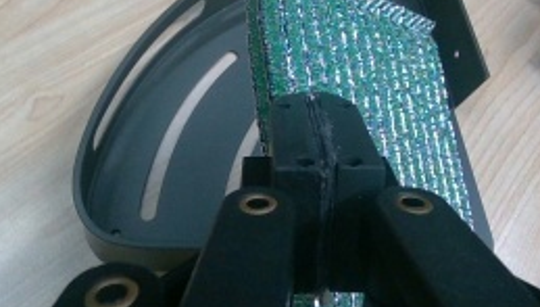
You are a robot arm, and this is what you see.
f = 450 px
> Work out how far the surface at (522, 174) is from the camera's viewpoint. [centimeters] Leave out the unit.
29.3
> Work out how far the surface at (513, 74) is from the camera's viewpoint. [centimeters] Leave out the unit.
33.4
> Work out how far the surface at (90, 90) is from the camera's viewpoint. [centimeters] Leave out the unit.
24.7
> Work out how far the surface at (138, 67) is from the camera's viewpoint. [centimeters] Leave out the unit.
24.9
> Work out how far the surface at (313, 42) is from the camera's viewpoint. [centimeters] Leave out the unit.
14.4
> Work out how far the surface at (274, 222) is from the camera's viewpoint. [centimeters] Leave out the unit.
7.0
